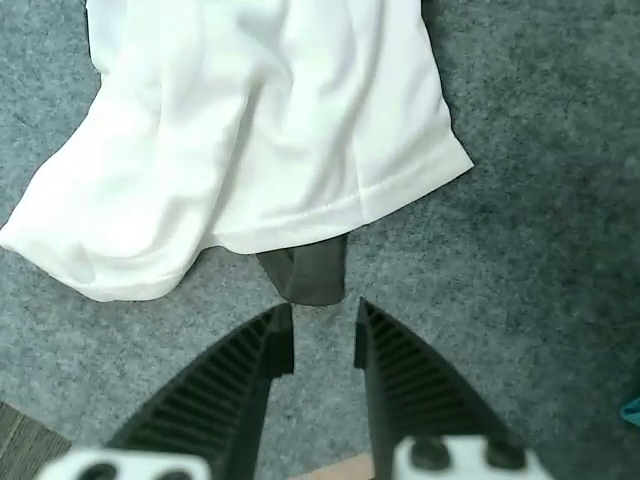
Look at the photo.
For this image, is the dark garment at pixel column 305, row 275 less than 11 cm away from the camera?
Nope.

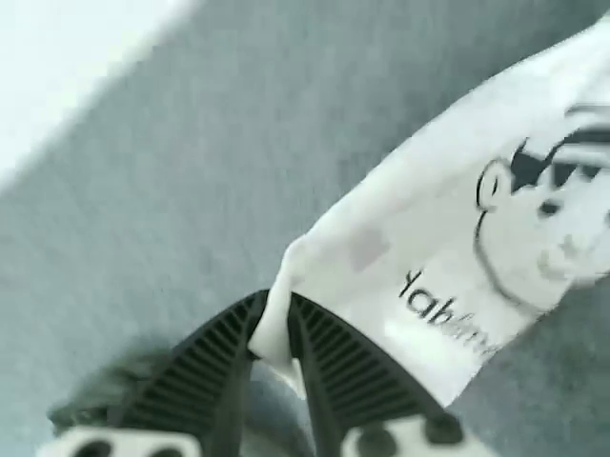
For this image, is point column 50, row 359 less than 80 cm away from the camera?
Yep.

